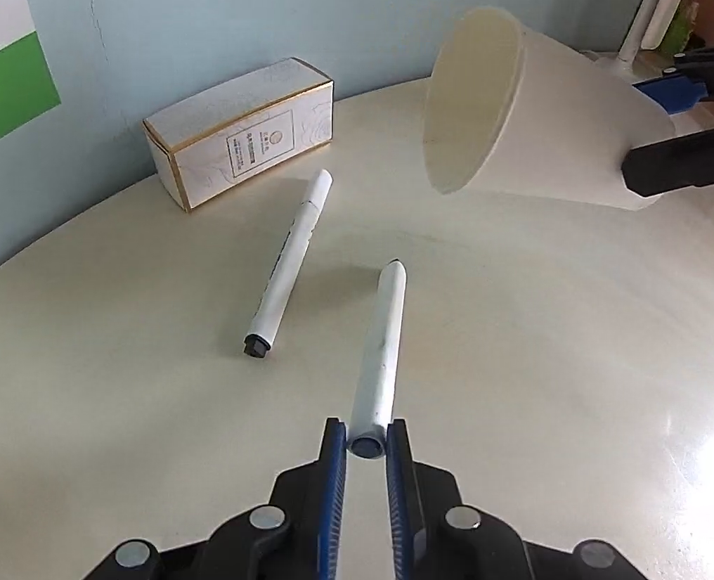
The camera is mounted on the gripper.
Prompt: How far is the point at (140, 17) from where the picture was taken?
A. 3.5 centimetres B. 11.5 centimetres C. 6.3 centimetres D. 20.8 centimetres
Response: D.

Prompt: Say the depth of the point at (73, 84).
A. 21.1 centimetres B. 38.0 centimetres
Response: A.

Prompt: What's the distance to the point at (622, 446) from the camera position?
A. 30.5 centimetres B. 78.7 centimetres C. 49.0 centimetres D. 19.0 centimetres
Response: D.

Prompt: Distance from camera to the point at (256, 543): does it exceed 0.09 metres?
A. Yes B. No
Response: B.

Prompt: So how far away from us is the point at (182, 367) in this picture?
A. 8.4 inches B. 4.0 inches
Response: A.

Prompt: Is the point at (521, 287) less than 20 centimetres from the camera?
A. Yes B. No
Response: B.

